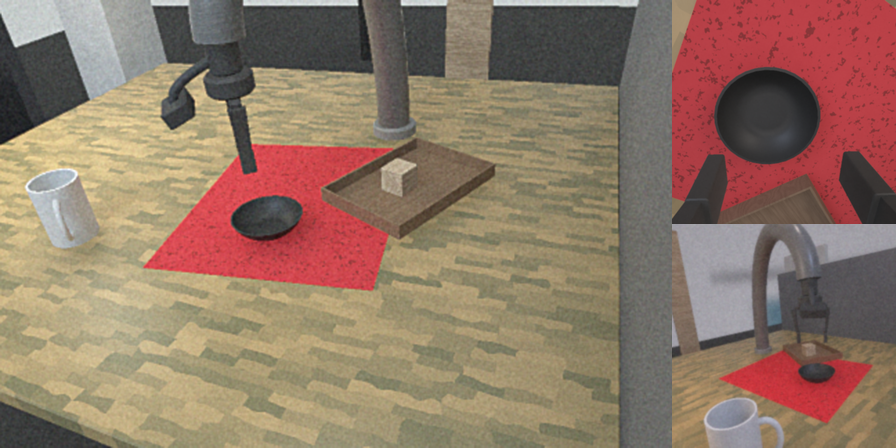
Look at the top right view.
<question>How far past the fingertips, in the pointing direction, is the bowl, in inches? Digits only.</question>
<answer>4.8</answer>
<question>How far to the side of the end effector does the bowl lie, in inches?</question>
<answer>left: 0.3</answer>
